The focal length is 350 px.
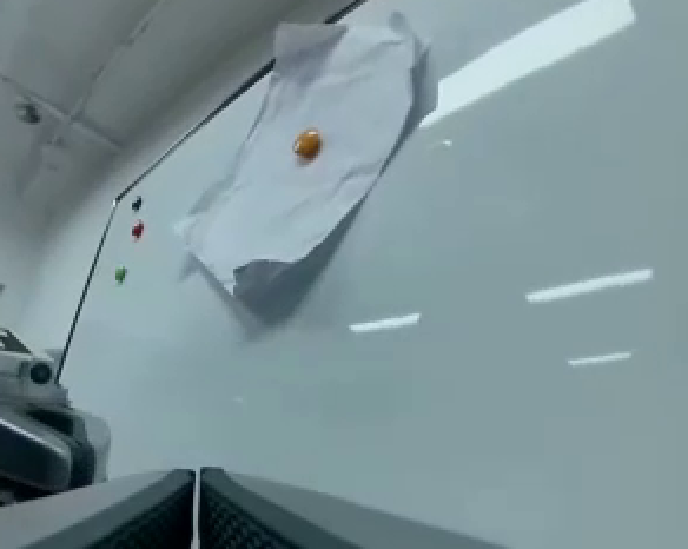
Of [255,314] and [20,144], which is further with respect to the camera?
[20,144]

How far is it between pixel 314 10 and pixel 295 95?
1582 millimetres

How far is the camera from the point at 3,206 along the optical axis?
7.515 feet

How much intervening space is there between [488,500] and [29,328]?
2.69 meters

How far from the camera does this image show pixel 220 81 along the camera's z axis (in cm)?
174.4

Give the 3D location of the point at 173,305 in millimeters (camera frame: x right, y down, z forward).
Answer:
(-185, 33, 359)

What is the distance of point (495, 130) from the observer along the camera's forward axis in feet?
0.80

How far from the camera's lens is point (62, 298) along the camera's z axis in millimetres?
1623

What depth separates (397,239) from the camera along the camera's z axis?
0.25m

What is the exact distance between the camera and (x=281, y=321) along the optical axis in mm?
267

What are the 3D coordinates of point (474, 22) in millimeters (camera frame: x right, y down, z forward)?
(130, -218, 298)

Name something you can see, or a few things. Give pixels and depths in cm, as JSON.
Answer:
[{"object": "paper", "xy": [312, 149], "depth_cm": 33.7}]

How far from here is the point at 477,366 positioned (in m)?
0.19

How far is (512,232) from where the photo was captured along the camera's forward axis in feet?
0.69

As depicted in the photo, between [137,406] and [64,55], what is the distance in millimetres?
2336

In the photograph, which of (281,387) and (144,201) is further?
(144,201)

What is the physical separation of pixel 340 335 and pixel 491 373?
0.09m
